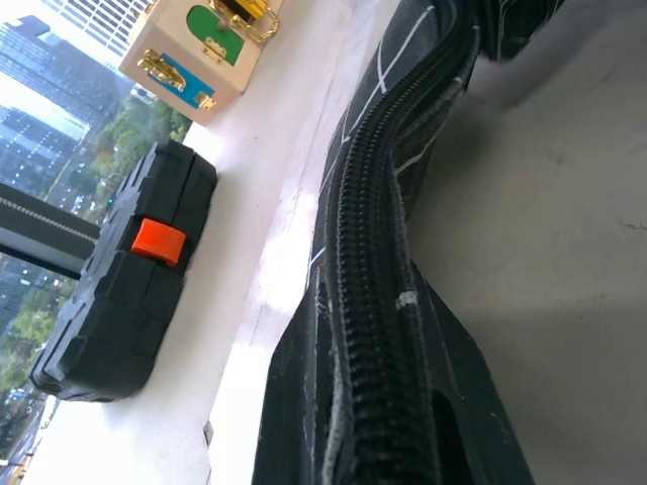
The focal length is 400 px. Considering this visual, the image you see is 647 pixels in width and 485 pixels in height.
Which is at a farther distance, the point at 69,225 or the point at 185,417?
the point at 69,225

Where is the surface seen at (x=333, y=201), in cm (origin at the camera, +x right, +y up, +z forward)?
(0.2, 0.7, 6.5)

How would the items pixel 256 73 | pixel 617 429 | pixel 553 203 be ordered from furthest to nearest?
pixel 256 73 → pixel 553 203 → pixel 617 429

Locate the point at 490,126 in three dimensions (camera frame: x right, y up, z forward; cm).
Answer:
(6.2, 4.5, 14.7)

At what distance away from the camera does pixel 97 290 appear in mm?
271

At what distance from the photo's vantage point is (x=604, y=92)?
0.396ft

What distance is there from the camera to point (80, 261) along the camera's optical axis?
0.585 meters

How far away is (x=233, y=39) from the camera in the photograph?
0.432 metres

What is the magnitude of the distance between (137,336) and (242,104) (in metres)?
0.260

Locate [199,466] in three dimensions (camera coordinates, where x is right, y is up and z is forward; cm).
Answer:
(-5.9, -10.5, 18.8)

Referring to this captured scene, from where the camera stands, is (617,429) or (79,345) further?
(79,345)

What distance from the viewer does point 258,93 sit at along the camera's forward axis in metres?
0.395

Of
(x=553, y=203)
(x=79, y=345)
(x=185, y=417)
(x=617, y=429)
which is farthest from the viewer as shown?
(x=79, y=345)

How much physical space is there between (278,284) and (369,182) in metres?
0.154

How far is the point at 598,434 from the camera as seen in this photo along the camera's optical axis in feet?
0.274

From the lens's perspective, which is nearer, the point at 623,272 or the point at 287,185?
the point at 623,272

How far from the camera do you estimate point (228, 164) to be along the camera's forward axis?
366 millimetres

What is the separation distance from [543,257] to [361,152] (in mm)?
72

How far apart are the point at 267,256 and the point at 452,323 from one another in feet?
0.562

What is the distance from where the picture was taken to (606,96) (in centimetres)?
12.0

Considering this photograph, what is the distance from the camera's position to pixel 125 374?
0.269 m

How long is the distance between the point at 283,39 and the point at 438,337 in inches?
16.78

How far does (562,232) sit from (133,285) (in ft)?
0.872
